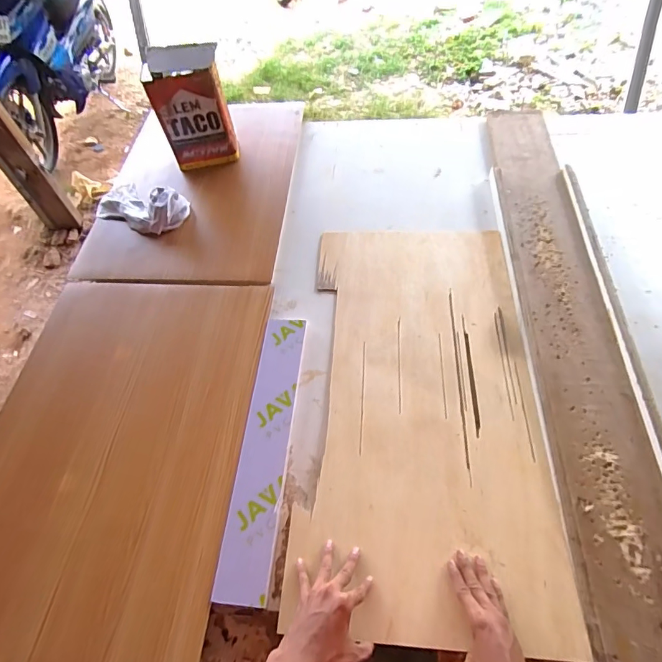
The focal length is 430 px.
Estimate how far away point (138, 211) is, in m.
1.033
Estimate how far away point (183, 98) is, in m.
1.046
